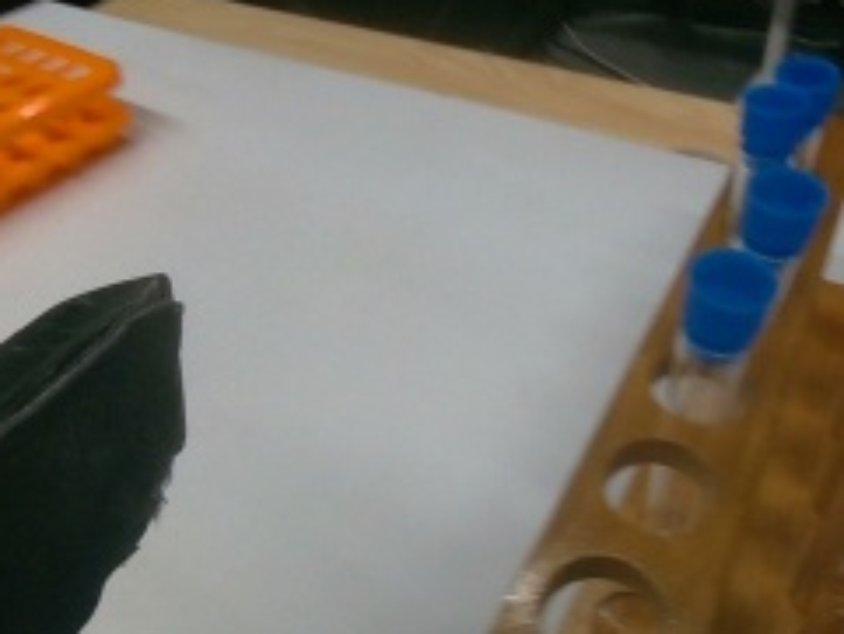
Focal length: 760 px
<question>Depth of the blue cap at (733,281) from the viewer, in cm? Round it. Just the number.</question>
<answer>15</answer>
